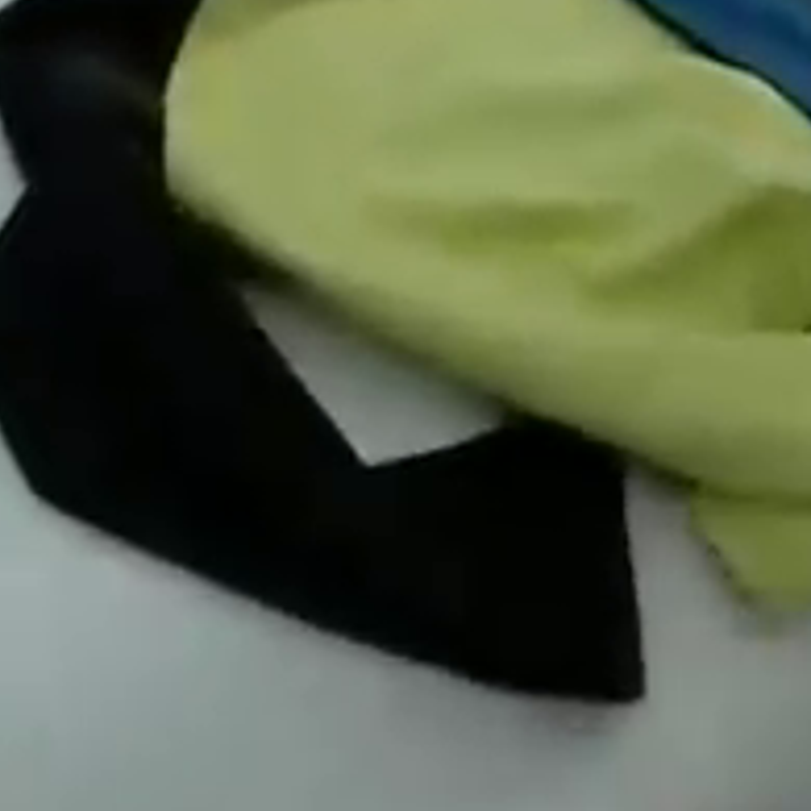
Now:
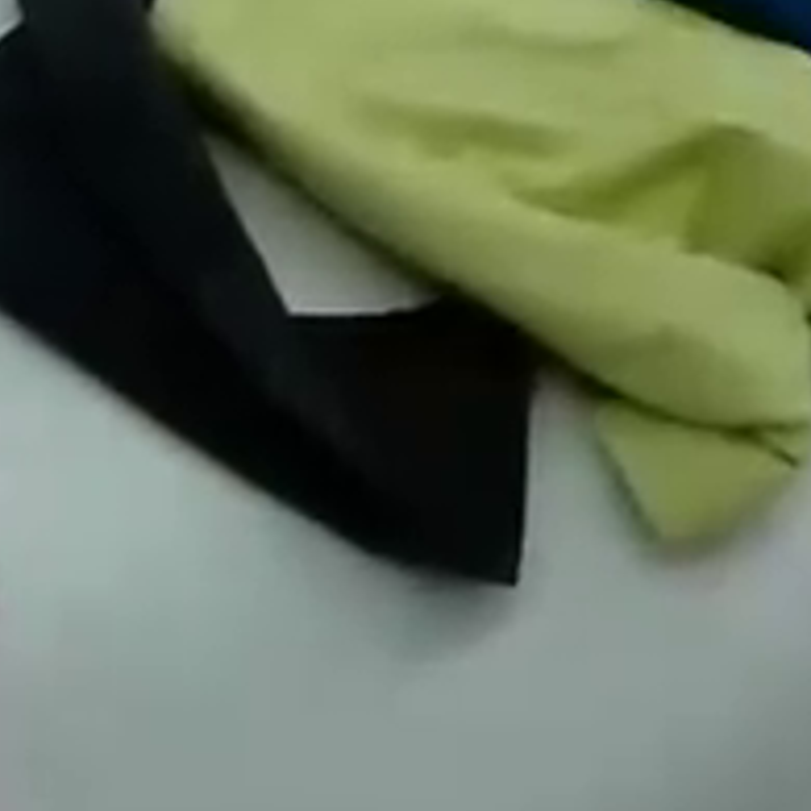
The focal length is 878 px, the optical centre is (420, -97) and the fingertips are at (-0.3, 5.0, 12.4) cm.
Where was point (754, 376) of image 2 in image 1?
out of view
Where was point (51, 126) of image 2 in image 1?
[76, 300]
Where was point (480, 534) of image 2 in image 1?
[588, 652]
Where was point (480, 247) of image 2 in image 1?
[543, 357]
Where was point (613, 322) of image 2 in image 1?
[692, 414]
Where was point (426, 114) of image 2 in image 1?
[459, 211]
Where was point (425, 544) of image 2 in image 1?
[532, 670]
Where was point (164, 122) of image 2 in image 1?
[194, 282]
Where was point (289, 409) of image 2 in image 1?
[367, 556]
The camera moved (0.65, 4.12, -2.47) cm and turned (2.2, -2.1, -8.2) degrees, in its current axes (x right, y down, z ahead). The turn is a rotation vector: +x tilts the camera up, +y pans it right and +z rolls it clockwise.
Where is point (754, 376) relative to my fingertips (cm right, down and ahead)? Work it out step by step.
Same point in image 1: out of view, so can't triangulate
Estimated depth ≈ 19.1 cm
Right of the camera ≈ 8.7 cm
Down from the camera ≈ 12.2 cm
From the fingertips = (right, down, depth) − fingertips = (8.7, 12.2, 19.1) − (-0.3, 5.0, 12.4) = (9.0, 7.2, 6.7) cm
Would closing now pinch that exact spot? no
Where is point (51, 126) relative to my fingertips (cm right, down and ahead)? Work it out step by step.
Same point in image 1: (76, 300)
Lens distortion: too large to triangulate
Estimated depth ≈ 23.4 cm
Right of the camera ≈ -10.7 cm
Down from the camera ≈ 6.5 cm
From the fingertips = (right, down, depth) − fingertips = (-10.7, 6.5, 23.4) − (-0.3, 5.0, 12.4) = (-10.4, 1.5, 11.0) cm
Would closing now pinch that exact spot? no
